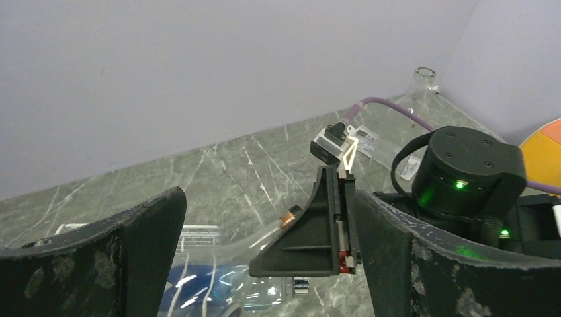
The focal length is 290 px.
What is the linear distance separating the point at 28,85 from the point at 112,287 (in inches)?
21.33

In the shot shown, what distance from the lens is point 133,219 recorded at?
97 millimetres

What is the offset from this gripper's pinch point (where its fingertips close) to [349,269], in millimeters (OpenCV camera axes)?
(70, 82, 109)

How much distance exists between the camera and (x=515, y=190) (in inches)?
8.31

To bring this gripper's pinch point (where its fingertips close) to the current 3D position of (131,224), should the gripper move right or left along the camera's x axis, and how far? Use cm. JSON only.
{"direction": "left", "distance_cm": 4.3}

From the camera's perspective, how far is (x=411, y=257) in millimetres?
85

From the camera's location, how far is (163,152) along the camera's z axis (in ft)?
2.10

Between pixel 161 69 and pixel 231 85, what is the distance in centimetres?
14.1

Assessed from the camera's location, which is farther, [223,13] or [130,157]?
[130,157]

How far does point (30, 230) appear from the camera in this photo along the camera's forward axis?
511 millimetres

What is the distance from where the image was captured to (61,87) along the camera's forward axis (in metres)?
0.48

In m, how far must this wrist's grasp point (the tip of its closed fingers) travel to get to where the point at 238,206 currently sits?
0.42

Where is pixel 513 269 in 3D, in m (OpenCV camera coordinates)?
(0.040, 0.019, 0.049)

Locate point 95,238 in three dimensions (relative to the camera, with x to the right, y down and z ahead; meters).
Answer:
(-0.051, 0.022, 0.078)

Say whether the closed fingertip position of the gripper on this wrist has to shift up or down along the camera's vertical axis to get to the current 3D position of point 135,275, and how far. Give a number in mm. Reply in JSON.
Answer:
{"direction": "down", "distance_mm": 22}

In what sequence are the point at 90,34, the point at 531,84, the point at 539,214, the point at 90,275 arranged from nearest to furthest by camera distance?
the point at 90,275 < the point at 539,214 < the point at 90,34 < the point at 531,84

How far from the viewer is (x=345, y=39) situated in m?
0.64

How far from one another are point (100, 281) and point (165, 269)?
47 millimetres

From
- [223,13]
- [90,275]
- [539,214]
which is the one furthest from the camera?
[223,13]

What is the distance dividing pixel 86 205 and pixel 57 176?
97mm

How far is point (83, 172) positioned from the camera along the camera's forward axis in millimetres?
592

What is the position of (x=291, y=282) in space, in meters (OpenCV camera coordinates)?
(0.019, 0.196, 0.456)

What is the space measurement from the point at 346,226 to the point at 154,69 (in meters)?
0.45

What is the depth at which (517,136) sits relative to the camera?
2.357 ft

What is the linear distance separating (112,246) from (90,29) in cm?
49.3

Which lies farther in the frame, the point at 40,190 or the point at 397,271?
the point at 40,190

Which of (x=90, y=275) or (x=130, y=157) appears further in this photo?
(x=130, y=157)
